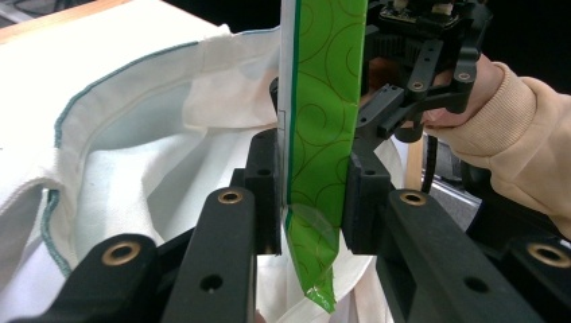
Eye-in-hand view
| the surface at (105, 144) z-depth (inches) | 7.3 |
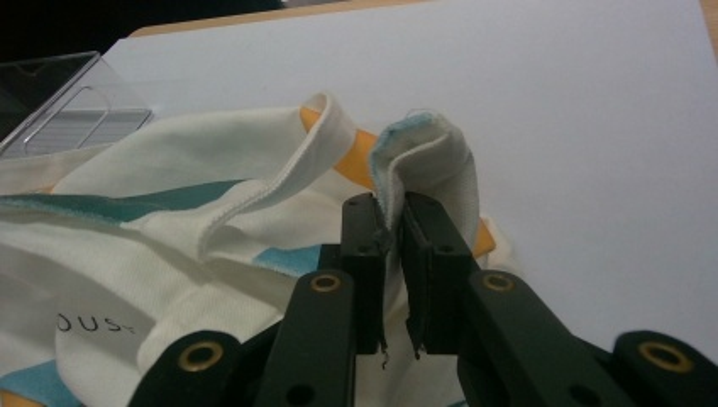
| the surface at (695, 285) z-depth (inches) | 6.9 |
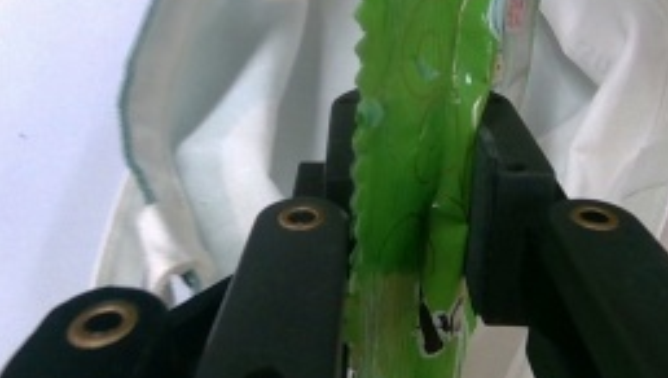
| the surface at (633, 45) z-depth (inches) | 9.4 |
